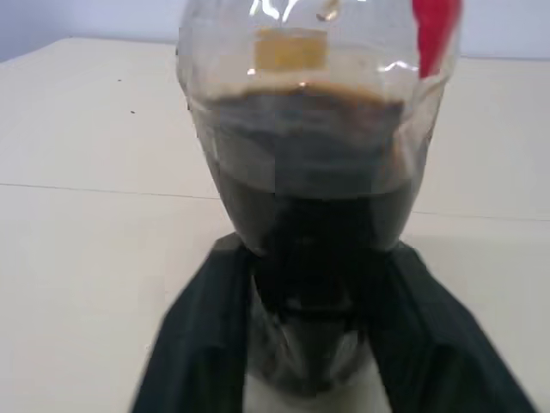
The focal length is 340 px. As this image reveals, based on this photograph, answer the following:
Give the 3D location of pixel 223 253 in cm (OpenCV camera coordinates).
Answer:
(-1.2, 1.1, 7.8)

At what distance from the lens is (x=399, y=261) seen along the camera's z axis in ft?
0.25

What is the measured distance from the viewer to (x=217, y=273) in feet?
0.24

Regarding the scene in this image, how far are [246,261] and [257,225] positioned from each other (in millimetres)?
12

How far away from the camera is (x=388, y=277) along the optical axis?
0.07 m

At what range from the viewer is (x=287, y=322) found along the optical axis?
0.08 meters

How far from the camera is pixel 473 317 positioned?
67mm

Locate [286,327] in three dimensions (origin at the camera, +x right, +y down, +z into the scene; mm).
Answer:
(3, 28, 80)

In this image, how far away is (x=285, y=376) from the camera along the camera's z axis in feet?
0.31

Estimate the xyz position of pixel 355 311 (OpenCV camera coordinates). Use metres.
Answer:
(0.018, 0.023, 0.076)

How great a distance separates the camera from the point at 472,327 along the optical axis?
0.07 meters

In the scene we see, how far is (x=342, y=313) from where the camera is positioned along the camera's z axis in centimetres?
7.6

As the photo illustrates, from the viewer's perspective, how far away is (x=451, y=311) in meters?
0.07
